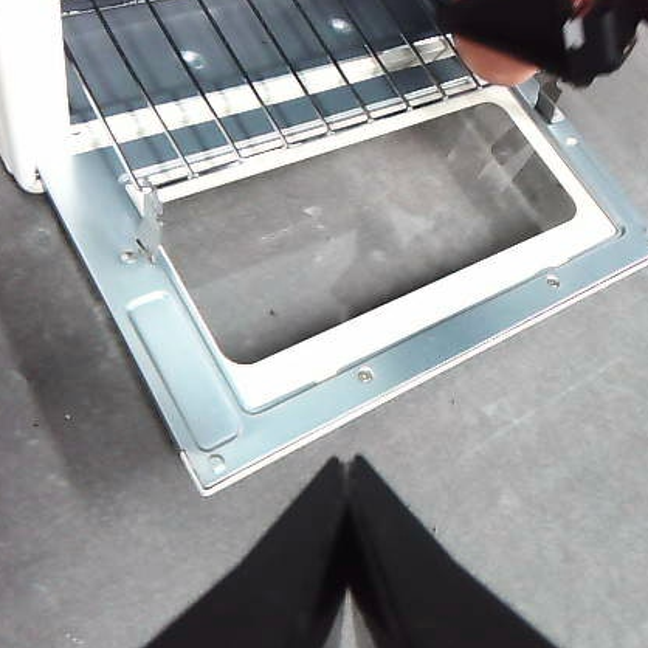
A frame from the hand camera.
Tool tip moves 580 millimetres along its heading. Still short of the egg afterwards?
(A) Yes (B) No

B

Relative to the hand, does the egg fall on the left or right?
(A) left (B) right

B

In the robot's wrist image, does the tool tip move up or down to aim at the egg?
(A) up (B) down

A

